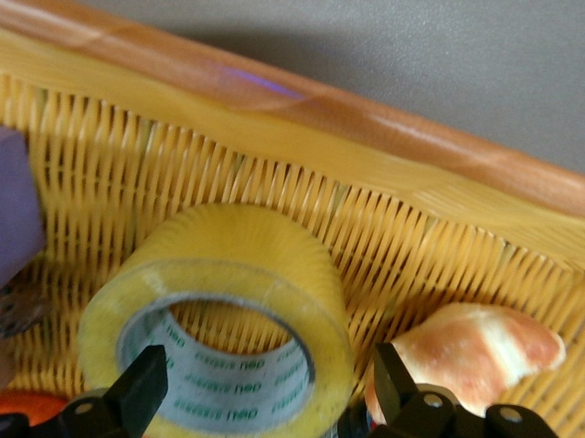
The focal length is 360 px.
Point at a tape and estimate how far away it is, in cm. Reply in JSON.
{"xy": [244, 257], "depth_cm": 12.1}
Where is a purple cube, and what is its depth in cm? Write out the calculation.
Location: (21, 225)
Opposite edges: (22, 137), (22, 267)
Size in the image = 267 - 137 = 130 px
Actual size ≈ 5.7 cm
Distance from the camera = focal length * actual size / size in the image = 360 * 5.7 / 130 = 15.8 cm
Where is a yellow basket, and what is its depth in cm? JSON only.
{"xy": [147, 123], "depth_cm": 14.1}
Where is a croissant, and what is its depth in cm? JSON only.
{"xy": [473, 350], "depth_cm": 13.6}
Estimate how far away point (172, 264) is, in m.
0.118
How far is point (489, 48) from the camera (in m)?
0.132
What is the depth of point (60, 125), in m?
0.142
